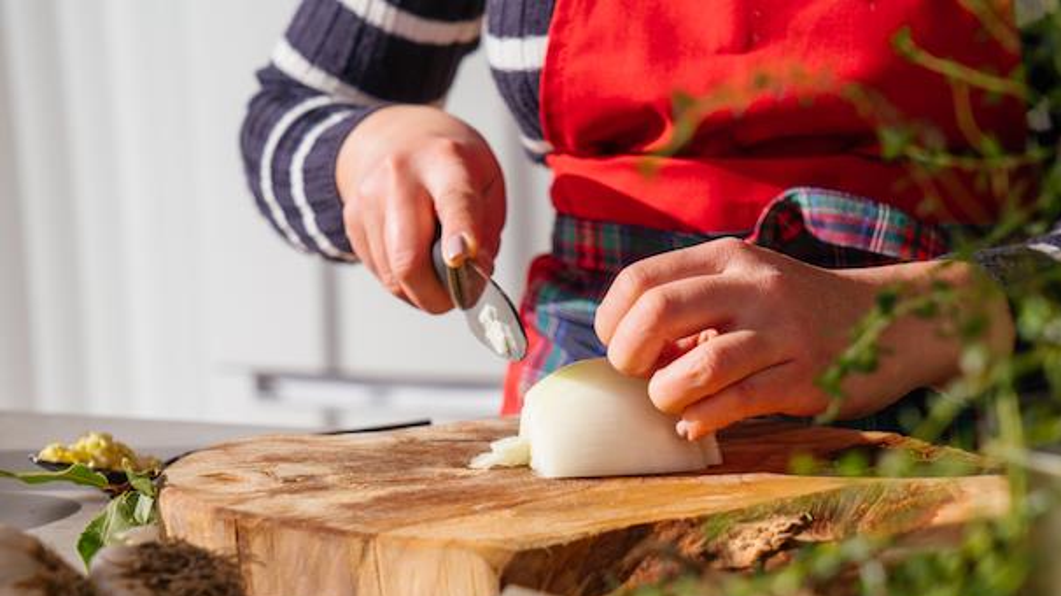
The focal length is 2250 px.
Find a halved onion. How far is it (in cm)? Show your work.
Pixel: (597, 428)
Opposite edges: (477, 456), (718, 444)
Apparent size = √((718 - 477)² + (456 - 444)²) = 241 px
Actual size ≈ 11.3 cm
Distance = focal length × actual size / apparent size = 2250 × 11.3 / 241 = 105.5 cm
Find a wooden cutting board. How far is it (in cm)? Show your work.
Pixel: (517, 517)
Opposite edges: (167, 525), (1000, 496)
Apparent size = √((1000 - 167)² + (525 - 496)²) = 834 px
Actual size ≈ 35.0 cm
Distance = focal length × actual size / apparent size = 2250 × 35.0 / 834 = 94.4 cm
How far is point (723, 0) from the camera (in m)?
1.173
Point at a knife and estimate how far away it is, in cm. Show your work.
Pixel: (482, 305)
Opposite edges: (435, 241), (522, 358)
Apparent size = √((522 - 435)² + (358 - 241)²) = 146 px
Actual size ≈ 7.6 cm
Distance = focal length × actual size / apparent size = 2250 × 7.6 / 146 = 117.1 cm
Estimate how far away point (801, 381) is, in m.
1.061
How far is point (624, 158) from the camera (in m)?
1.224
